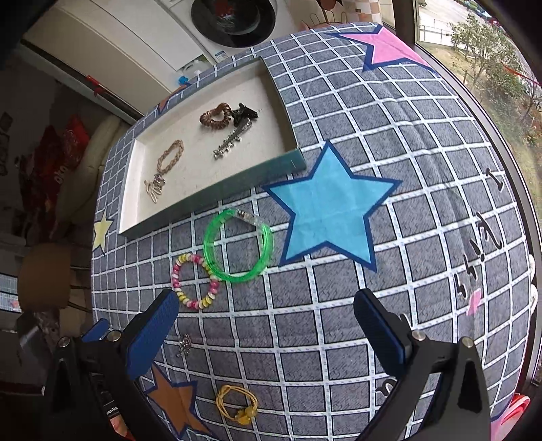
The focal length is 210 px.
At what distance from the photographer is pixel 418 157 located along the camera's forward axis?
0.508ft

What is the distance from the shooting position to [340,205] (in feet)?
0.594

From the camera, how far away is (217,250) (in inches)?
8.81

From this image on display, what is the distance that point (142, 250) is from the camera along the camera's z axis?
0.923 ft

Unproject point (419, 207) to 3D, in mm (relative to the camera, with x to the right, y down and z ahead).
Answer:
(139, -22, 150)

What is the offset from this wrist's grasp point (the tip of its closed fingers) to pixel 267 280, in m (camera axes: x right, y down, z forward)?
(0.001, 0.010, 0.065)

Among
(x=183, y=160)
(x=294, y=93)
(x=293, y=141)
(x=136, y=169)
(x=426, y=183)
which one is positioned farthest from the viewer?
(x=136, y=169)

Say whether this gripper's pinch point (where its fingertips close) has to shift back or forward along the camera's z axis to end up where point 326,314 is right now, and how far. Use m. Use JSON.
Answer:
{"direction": "forward", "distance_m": 0.036}

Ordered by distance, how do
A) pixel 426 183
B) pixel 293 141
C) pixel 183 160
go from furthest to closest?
pixel 183 160 → pixel 293 141 → pixel 426 183

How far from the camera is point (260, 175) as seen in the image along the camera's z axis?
0.200 meters

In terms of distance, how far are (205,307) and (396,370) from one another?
0.199 meters

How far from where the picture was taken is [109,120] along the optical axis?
89.3 centimetres

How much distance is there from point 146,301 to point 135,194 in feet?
0.604

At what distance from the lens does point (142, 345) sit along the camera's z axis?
0.065m

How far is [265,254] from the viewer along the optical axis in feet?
0.610

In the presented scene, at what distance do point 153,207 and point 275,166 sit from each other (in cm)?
20.7

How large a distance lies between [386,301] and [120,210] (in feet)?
1.232

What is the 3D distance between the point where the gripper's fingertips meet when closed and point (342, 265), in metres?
0.077

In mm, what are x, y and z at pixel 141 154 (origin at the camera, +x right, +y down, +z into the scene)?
(-245, -152, 341)

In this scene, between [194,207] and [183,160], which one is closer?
[194,207]

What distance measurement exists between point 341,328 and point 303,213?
0.364 feet

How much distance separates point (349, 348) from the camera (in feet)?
0.491

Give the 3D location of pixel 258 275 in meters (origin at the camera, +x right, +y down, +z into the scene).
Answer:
(-0.007, 0.042, 0.199)

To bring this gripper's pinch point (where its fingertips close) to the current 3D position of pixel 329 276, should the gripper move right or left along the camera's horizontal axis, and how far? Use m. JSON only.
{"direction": "right", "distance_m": 0.054}

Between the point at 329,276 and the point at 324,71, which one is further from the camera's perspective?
the point at 324,71

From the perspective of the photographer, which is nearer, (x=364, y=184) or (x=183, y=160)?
(x=364, y=184)

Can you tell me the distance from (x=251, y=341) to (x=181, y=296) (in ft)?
0.321
